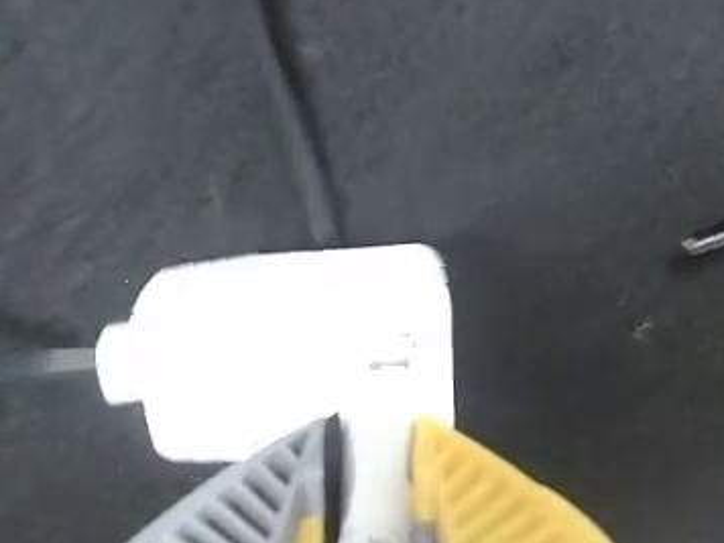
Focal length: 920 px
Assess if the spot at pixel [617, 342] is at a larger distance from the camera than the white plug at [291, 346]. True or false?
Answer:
True
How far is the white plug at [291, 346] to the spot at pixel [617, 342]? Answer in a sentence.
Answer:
The actual distance between the white plug at [291, 346] and the spot at pixel [617, 342] is close to 65 millimeters.
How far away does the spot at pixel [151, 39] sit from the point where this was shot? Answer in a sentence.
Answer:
In camera coordinates, the spot at pixel [151, 39] has a depth of 148 millimeters.
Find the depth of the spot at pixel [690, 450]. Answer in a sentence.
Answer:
Along the camera's viewing axis, the spot at pixel [690, 450] is 181 millimeters out.
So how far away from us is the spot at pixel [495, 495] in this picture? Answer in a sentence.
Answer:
The distance between the camera and the spot at pixel [495, 495] comes out to 115 millimeters.
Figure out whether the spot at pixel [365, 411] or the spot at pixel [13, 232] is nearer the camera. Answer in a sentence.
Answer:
Measured from the camera, the closer of the spot at pixel [13, 232] and the spot at pixel [365, 411] is the spot at pixel [365, 411].
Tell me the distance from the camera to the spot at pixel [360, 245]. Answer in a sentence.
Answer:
Measured from the camera, the spot at pixel [360, 245] is 162 millimeters away.
